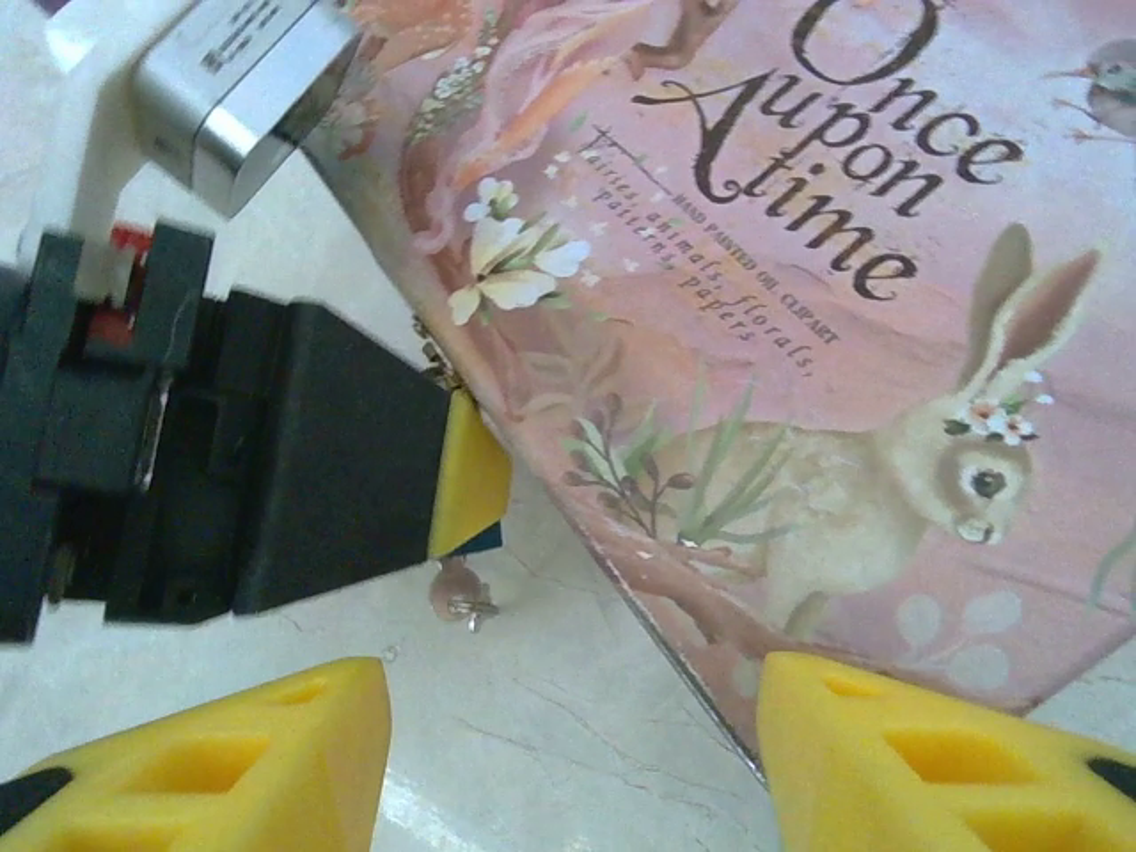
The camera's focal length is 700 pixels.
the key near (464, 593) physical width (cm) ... 2.1
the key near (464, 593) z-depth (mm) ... 222
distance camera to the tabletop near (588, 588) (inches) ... 8.4
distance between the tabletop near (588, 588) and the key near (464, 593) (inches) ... 1.6
